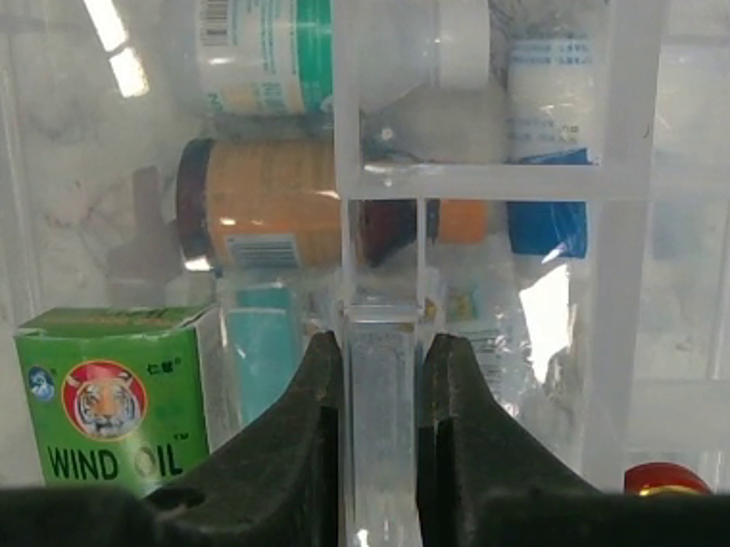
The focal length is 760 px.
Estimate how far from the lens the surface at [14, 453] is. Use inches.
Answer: 12.6 in
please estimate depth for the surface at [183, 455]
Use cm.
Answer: 14.3 cm
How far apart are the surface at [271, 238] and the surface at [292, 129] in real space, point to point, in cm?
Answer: 4.1 cm
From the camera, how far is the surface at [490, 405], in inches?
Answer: 4.0 in
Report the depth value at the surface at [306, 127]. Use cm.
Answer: 24.6 cm
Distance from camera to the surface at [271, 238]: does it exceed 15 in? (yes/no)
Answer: no
